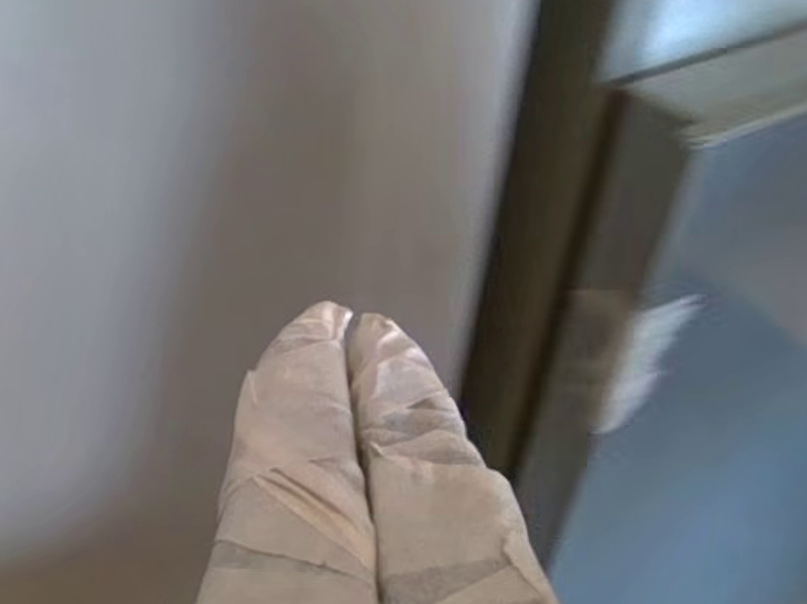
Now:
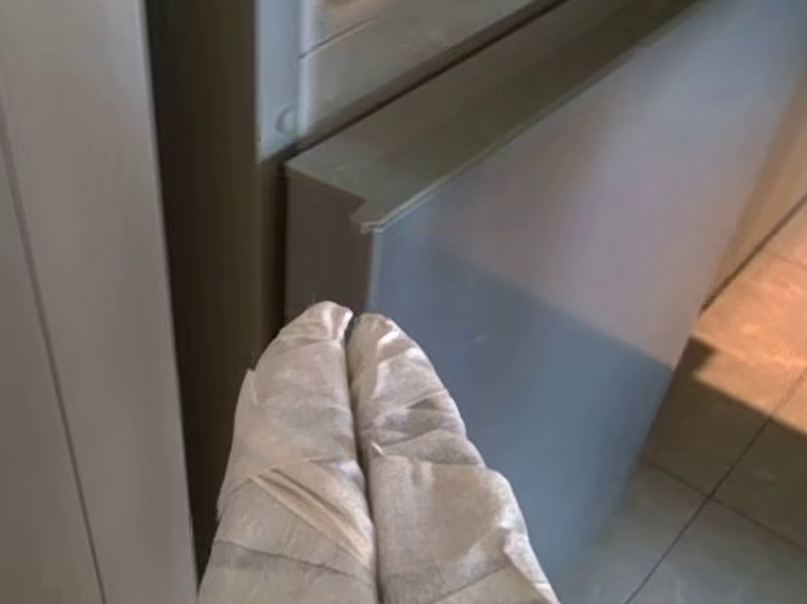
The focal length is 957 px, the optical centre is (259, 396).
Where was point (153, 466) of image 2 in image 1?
[438, 346]
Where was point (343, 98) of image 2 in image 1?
[688, 40]
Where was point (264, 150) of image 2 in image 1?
[604, 73]
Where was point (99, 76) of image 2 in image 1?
out of view
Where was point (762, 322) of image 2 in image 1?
out of view
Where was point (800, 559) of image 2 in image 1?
out of view
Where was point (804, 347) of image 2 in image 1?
out of view
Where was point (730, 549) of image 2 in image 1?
out of view
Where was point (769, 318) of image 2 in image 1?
out of view
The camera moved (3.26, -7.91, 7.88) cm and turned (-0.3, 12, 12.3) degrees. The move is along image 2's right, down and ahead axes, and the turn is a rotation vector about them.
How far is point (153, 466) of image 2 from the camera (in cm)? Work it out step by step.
In image 1: (438, 346)
Lens distortion: small
Corrected for the turn = (438, 346) rotated by (0.3, -12, -12.3) degrees = (222, 327)
Shift in y = 327 - 466 = -139 px
Pixels from centre = 327 - 396 = -69 px
Depth = (focal length × move down - pixels from centre × move ahead) / shift = (957 × (-7.91) - (-69) × 7.88) / (-139) = (-7569.87 - (-543.72)) / (-139) = -7026.15 / (-139) = 50.5 cm
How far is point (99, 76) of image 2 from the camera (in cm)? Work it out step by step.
In image 1: out of view, so can't triangulate
Depth ≈ 34.2 cm
